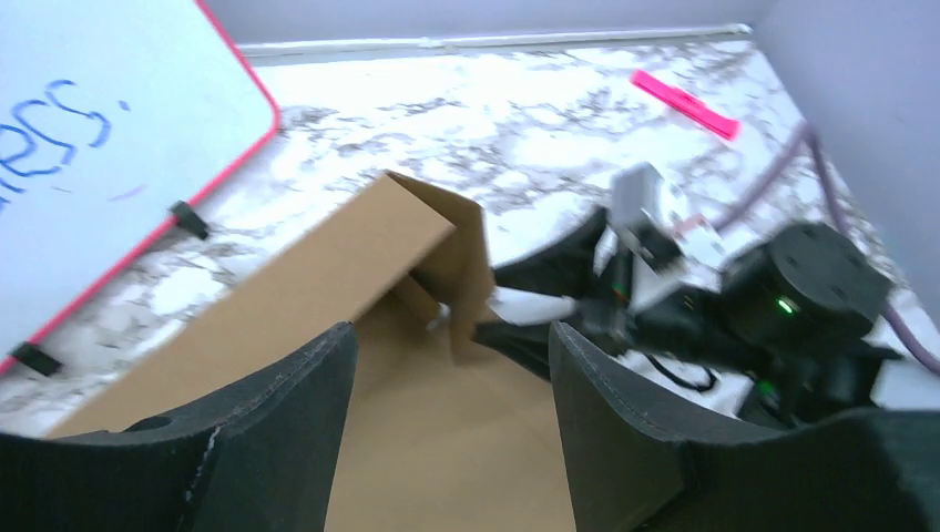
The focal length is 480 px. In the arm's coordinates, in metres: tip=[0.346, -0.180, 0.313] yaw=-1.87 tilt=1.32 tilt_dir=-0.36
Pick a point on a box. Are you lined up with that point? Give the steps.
Box: at (451, 464)
Spot straight below the gripper: (388, 438)
Offset right in the image ≈ 0.056 m
Offset up in the image ≈ -0.021 m
Image right, in the arm's axes = (cos(yaw), sin(yaw)) = (cos(-1.87), sin(-1.87)) = (-0.295, -0.956)
Image up, in the arm's axes = (-sin(yaw), cos(yaw)) = (0.956, -0.295)
Move = offset right × image right + offset up × image up = 0.056 × (-0.295, -0.956) + (-0.021) × (0.956, -0.295) = (-0.037, -0.047) m
New position = tip + move = (0.346, -0.180) + (-0.037, -0.047) = (0.309, -0.227) m
Distance to move = √((-0.037)² + (-0.047)²) = 0.060 m
Lined up (within 0.02 m)? 0.060 ≥ 0.02, so no
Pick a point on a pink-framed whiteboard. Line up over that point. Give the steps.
Pink-framed whiteboard: at (139, 110)
Spot straight below the gripper: (388, 438)
Offset right in the image ≈ -0.221 m
Offset up in the image ≈ 0.234 m
Image right, in the arm's axes = (cos(yaw), sin(yaw)) = (cos(-1.87), sin(-1.87)) = (-0.295, -0.956)
Image up, in the arm's axes = (-sin(yaw), cos(yaw)) = (0.956, -0.295)
Move = offset right × image right + offset up × image up = -0.221 × (-0.295, -0.956) + 0.234 × (0.956, -0.295) = (0.289, 0.142) m
New position = tip + move = (0.346, -0.180) + (0.289, 0.142) = (0.635, -0.038) m
Distance to move = √(0.289² + 0.142²) = 0.322 m
Lined up already (within 0.02 m)? 0.322 ≥ 0.02, so no
